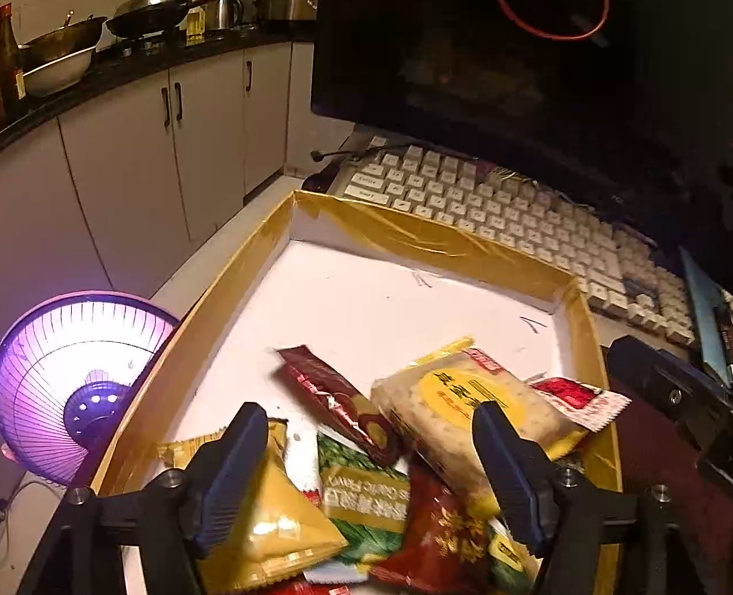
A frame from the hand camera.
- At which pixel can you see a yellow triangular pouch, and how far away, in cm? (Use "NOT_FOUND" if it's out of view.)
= (278, 523), 10.0 centimetres
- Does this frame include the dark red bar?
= yes
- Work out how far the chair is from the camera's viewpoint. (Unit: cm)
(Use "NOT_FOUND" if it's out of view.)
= NOT_FOUND
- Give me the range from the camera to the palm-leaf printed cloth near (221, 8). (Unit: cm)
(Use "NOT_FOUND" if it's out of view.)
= NOT_FOUND
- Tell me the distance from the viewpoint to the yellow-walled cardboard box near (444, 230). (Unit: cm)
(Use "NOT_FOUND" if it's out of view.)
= 24.8
